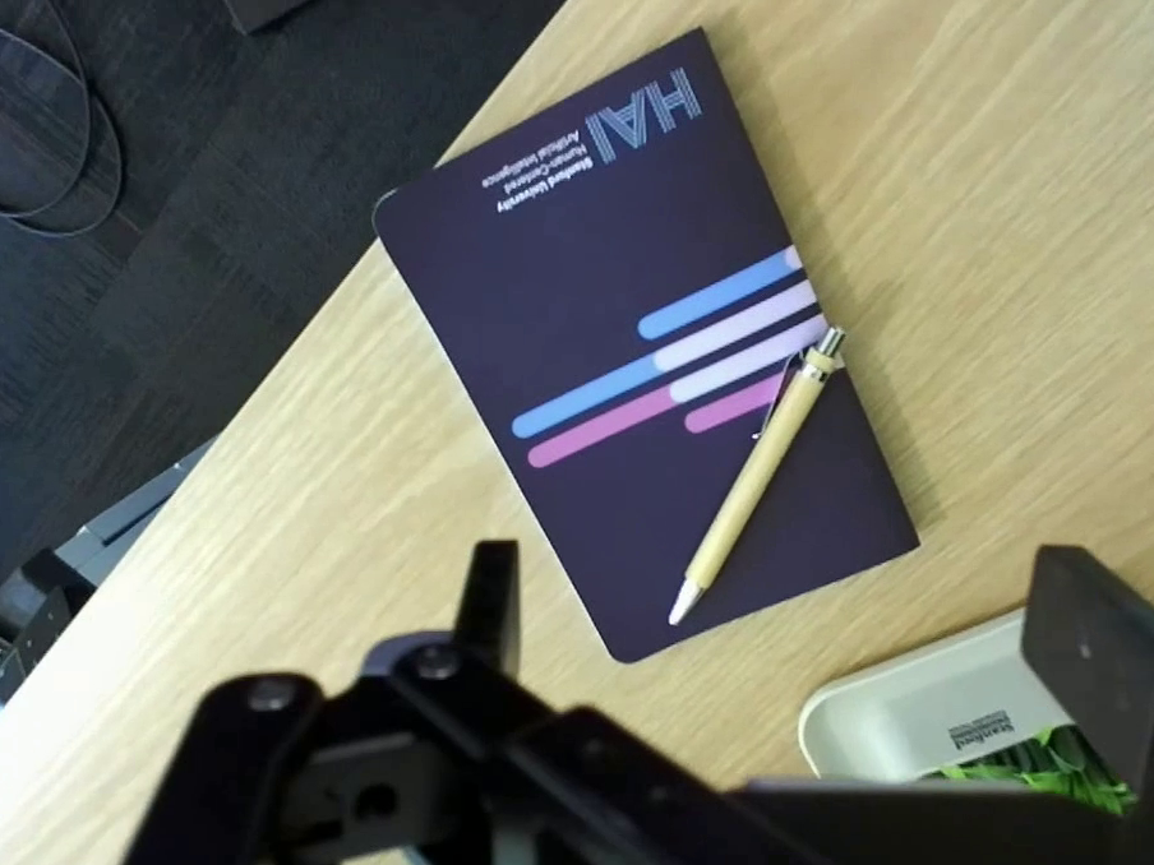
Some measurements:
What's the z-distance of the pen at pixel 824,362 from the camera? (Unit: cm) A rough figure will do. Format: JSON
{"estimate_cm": 34}
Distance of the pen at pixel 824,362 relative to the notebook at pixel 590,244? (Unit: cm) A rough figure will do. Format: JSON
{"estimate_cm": 10}
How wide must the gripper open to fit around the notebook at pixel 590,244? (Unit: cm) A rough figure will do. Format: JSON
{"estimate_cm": 13}
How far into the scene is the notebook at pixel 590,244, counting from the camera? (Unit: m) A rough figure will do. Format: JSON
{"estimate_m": 0.34}
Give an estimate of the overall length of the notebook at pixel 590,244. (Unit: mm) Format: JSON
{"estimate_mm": 213}
